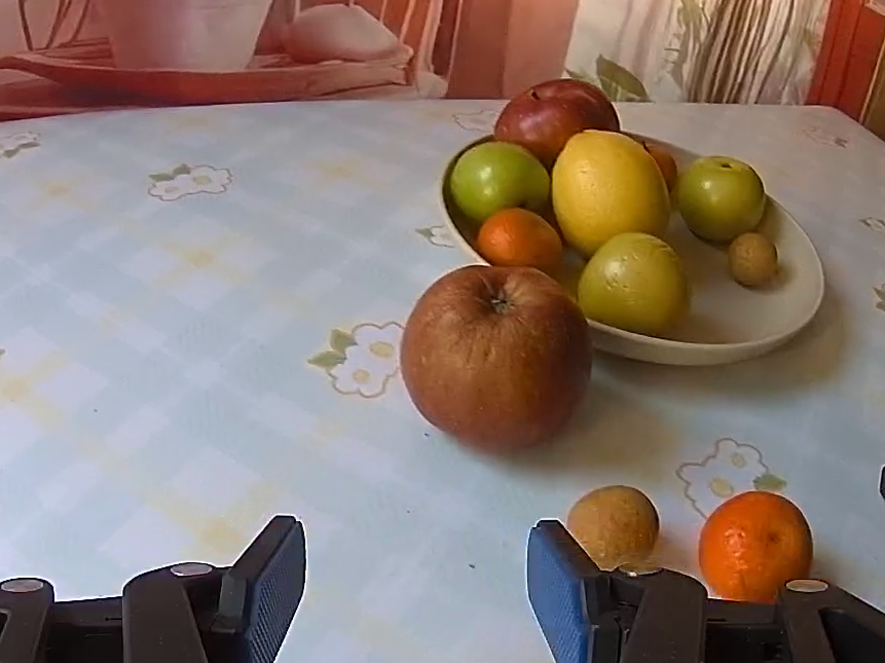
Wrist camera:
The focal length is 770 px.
Q1. Suppose a robot drags the small tan fruit at 611,522 a little to the right. Relative to the image, is that toward the centre or away from the centre?
A1. away from the centre

Q2. Which is safer from a crop that removes the top part of the photo, the brown apple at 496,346 or the small tan fruit at 611,522?
A2. the small tan fruit

Q3. Is the claim 'the small tan fruit at 611,522 is not on the right side of the photo' correct?
A3. no

